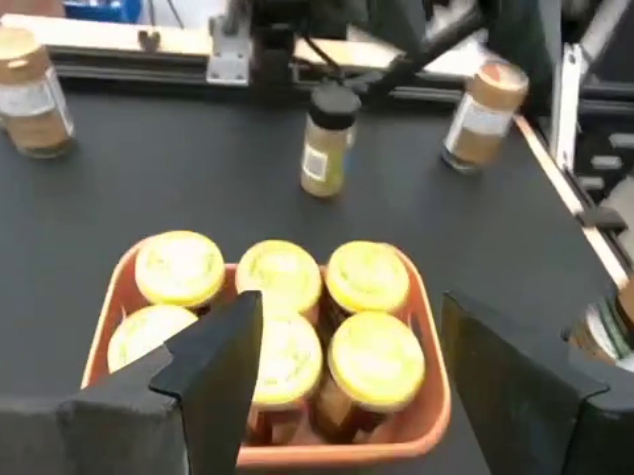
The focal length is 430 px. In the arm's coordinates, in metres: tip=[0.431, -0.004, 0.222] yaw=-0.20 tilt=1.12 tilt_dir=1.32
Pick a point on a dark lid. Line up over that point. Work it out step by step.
Dark lid: at (336, 103)
Where the gripper would land: below the image
Error right in the image ≈ 0.020 m
Error up in the image ≈ 0.295 m
Image right, in the arm's axes = (cos(yaw), sin(yaw)) = (cos(-0.20), sin(-0.20)) = (0.980, -0.199)
Image up, in the arm's axes = (-sin(yaw), cos(yaw)) = (0.199, 0.980)
Move = error right × image right + error up × image up = 0.020 × (0.980, -0.199) + 0.295 × (0.199, 0.980) = (0.078, 0.285) m
Goal = tip + move = (0.431, -0.004) + (0.078, 0.285) = (0.509, 0.281) m
Distance to move = √(0.078² + 0.285²) = 0.295 m
Already lined up (within 0.02 m)? 0.295 ≥ 0.02, so no
